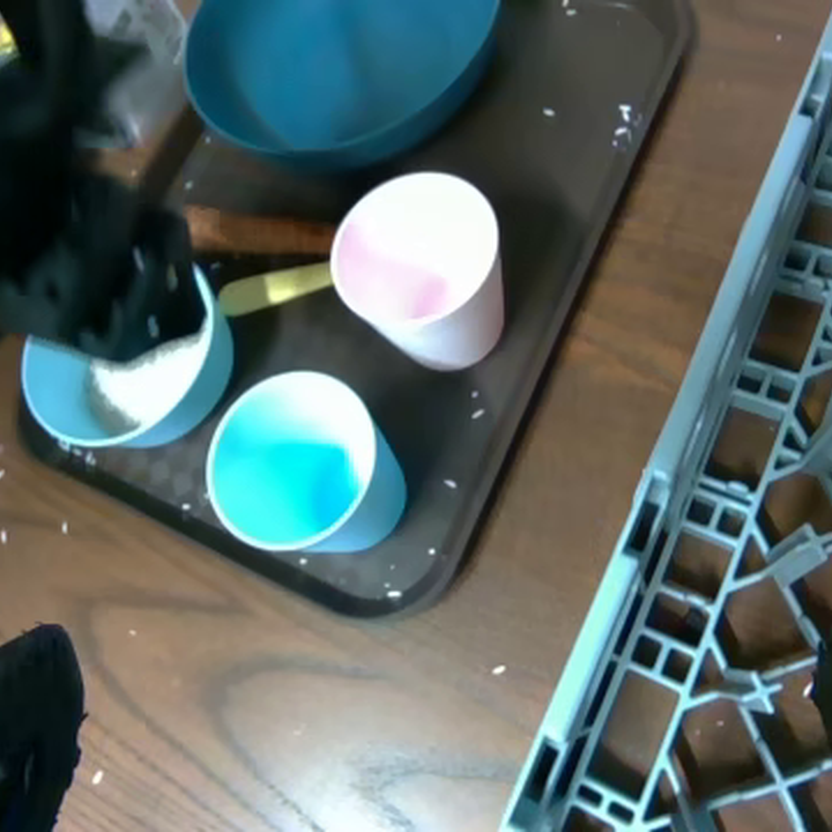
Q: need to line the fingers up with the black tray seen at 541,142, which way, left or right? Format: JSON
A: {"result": "right"}
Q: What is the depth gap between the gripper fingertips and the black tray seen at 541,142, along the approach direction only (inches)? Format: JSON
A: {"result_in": 15.4}
